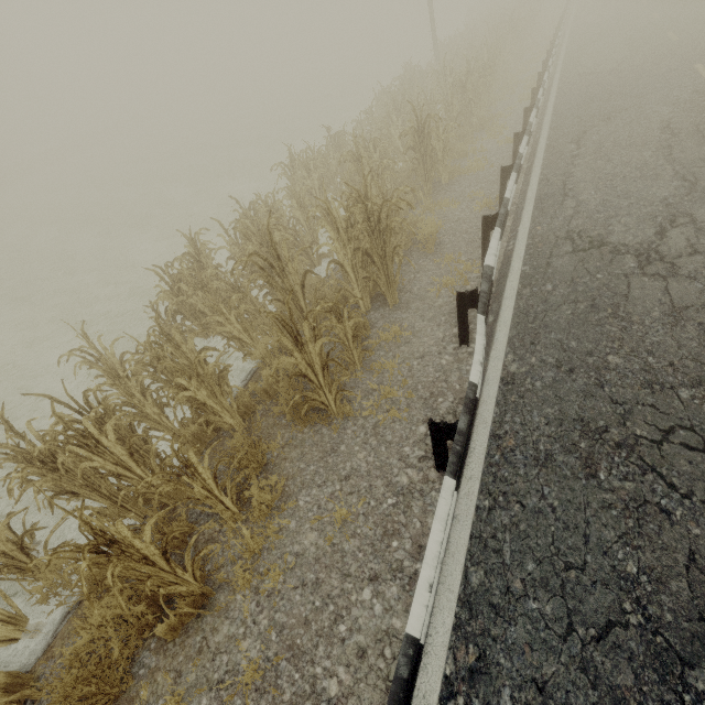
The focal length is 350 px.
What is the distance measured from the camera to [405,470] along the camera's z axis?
384cm

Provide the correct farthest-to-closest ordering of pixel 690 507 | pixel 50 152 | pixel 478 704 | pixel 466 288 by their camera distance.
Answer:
pixel 50 152 → pixel 466 288 → pixel 690 507 → pixel 478 704

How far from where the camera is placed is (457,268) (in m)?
6.36

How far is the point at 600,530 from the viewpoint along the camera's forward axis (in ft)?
9.31

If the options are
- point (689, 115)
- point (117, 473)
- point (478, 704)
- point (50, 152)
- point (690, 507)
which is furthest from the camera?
point (50, 152)

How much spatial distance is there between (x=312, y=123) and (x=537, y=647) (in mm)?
27653

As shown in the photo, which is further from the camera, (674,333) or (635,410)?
(674,333)

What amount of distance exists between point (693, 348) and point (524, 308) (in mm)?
1788

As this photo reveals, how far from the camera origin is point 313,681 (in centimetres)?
279

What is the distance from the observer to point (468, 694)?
2.40 m

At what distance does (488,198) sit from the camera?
315 inches

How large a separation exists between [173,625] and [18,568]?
229cm

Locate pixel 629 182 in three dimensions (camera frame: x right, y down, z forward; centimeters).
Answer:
(512, -315, 652)

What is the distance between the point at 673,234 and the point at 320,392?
5606 mm

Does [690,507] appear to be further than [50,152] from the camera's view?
No

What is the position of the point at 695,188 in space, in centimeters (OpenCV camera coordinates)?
(564, -269, 579)

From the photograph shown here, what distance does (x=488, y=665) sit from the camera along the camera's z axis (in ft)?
8.11

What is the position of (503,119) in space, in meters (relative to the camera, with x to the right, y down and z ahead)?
(5.14, -7.90, 11.95)

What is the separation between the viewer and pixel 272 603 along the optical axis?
3.26m

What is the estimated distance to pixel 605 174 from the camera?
6.98 metres

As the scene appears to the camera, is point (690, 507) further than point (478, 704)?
Yes
